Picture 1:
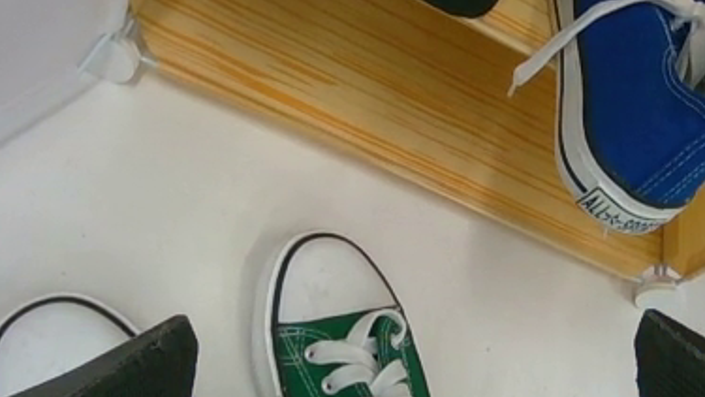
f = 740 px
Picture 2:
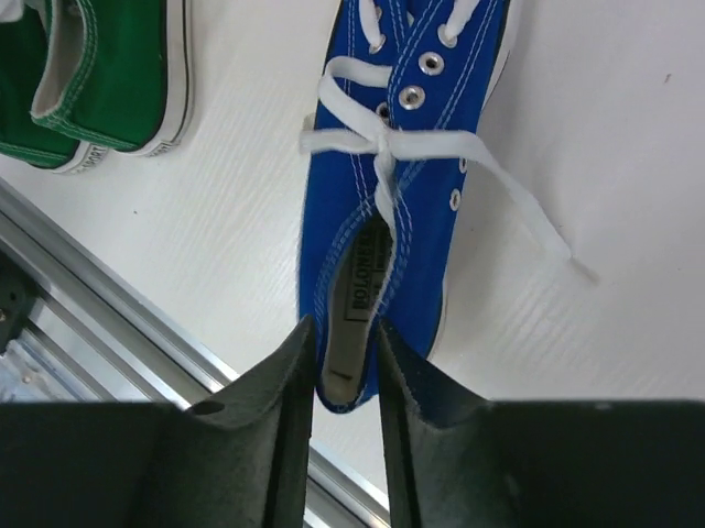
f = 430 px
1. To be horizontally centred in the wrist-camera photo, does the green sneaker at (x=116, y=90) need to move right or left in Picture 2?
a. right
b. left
a.
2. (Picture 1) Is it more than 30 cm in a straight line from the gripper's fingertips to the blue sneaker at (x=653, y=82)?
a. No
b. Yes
a.
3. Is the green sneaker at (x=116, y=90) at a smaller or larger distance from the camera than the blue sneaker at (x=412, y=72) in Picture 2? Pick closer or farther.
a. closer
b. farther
b.
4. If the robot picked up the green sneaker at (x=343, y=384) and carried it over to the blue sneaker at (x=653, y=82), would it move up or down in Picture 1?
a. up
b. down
a.
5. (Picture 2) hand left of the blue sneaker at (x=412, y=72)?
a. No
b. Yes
b.
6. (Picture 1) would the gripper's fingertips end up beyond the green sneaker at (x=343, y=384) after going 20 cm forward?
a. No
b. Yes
b.
